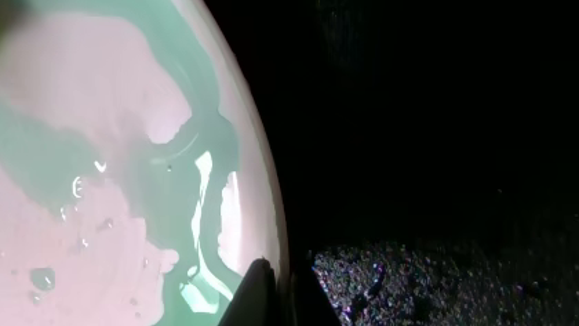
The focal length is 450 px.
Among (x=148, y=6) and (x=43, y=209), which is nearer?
(x=148, y=6)

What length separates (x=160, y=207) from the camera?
11.2cm

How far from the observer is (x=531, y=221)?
96 mm

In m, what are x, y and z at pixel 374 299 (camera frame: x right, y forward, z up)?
(0.020, 0.109, -0.032)

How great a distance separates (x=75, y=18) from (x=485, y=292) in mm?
113

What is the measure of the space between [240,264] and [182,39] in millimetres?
55

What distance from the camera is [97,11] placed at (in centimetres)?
9.9

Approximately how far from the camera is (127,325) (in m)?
0.125

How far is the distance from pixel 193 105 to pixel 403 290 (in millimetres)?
64

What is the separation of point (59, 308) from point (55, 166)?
4.3 cm

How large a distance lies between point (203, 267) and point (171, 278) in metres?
0.010

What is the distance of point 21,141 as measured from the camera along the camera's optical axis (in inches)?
4.49

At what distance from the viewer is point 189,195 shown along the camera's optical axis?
109 millimetres

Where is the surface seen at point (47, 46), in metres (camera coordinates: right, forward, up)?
(-0.059, 0.105, 0.028)

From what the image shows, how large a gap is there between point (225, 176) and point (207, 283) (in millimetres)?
30

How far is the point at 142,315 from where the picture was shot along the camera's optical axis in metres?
0.123

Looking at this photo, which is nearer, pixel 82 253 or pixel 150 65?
pixel 150 65

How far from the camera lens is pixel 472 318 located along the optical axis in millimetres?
105

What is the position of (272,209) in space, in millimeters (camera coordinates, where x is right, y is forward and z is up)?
(-4, 103, -10)

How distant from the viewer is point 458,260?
10.2 centimetres
